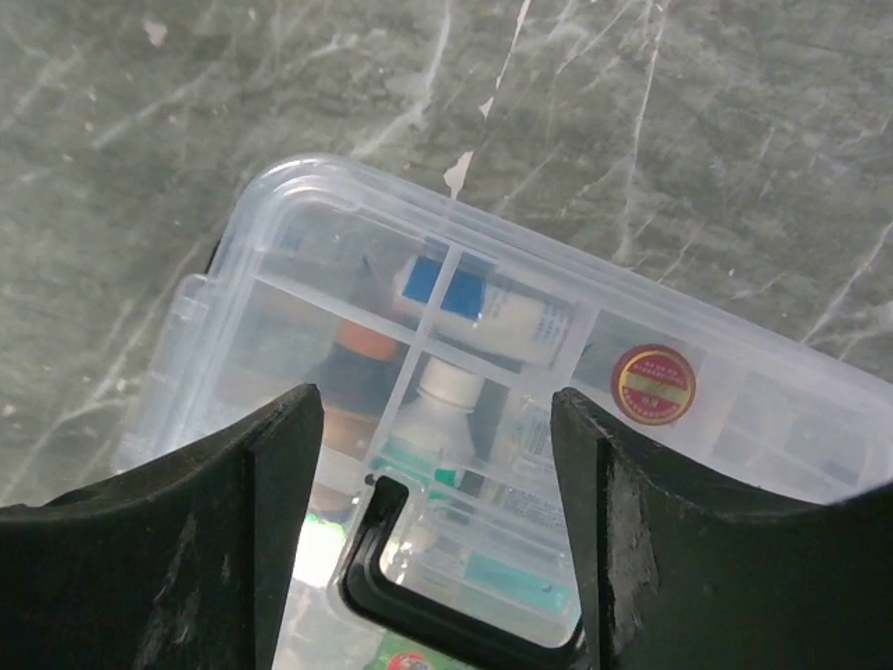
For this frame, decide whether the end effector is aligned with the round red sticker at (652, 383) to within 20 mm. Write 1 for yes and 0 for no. 0
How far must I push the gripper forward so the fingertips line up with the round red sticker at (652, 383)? 7 mm
